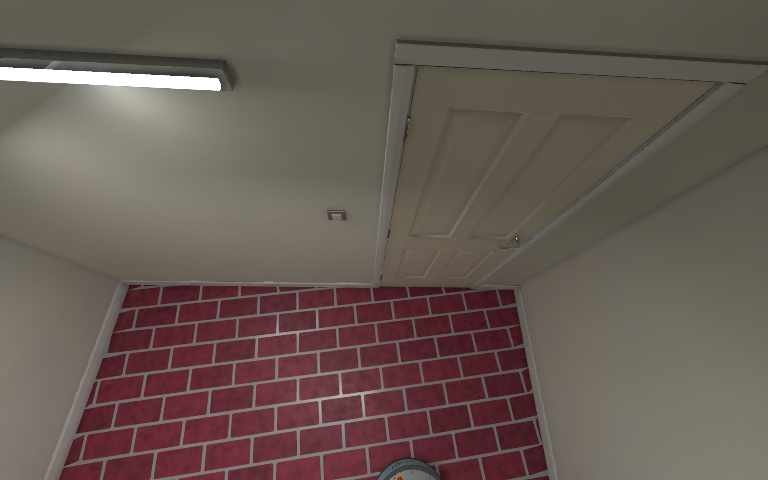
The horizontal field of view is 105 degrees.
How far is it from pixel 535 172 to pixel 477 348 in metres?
1.695

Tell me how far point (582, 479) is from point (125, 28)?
2.788 meters

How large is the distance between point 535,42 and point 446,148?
37.8 cm

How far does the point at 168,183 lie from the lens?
1152 millimetres

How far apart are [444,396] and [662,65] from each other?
2.197 meters

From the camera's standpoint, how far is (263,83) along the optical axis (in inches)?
29.79

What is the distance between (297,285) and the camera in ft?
8.008

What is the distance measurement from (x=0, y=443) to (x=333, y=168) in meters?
2.371

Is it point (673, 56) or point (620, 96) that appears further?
point (620, 96)

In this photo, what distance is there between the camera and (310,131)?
907 mm

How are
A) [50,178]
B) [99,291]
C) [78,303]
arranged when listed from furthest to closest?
[99,291]
[78,303]
[50,178]

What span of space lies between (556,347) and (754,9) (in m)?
1.899

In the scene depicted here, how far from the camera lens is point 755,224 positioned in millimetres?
992

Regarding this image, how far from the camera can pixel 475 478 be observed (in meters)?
2.010

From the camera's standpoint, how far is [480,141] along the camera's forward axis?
3.140ft

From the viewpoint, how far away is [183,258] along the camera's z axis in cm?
190.1

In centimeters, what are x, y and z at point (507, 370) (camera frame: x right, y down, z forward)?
(96.8, 102.3, 230.7)

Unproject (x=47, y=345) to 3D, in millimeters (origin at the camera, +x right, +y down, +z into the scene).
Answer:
(-2064, 647, 1806)

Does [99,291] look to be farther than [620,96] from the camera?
Yes

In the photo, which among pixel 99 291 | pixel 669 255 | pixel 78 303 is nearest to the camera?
pixel 669 255

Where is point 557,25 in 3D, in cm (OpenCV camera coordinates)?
(37.3, -46.1, 63.3)

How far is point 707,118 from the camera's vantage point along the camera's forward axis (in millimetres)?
866

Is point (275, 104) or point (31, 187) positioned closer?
point (275, 104)
